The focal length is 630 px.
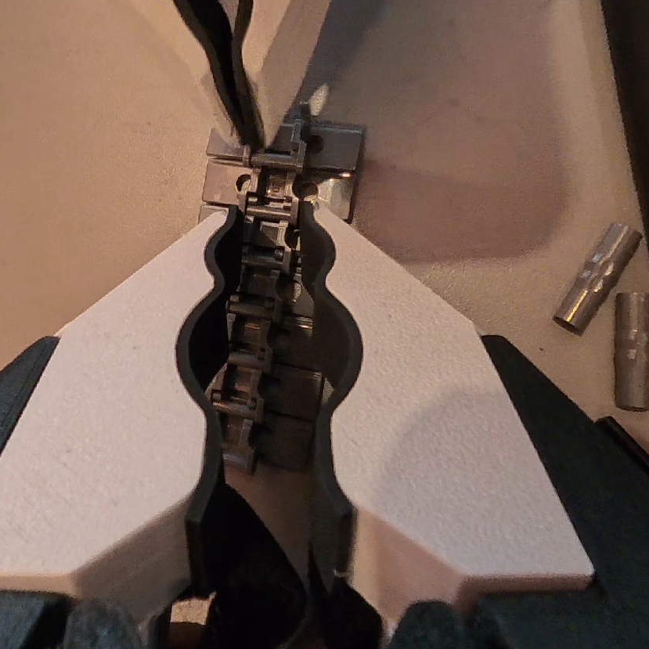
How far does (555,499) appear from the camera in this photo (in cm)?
7.5

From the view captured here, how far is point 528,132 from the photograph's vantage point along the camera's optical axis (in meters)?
0.15

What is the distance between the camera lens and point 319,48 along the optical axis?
155 mm

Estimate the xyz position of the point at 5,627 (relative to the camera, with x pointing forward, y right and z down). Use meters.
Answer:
(0.059, -0.030, 0.028)

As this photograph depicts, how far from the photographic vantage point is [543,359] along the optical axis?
5.82 inches

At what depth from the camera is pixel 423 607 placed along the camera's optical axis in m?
0.06

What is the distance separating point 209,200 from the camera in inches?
6.13

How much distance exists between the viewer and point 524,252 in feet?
0.49

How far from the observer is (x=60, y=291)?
0.543 ft

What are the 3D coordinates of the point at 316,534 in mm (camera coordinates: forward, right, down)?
(81, -2, 26)

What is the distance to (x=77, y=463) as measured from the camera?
74mm

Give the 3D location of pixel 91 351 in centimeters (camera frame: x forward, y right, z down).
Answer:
(9.0, -3.4, 0.4)
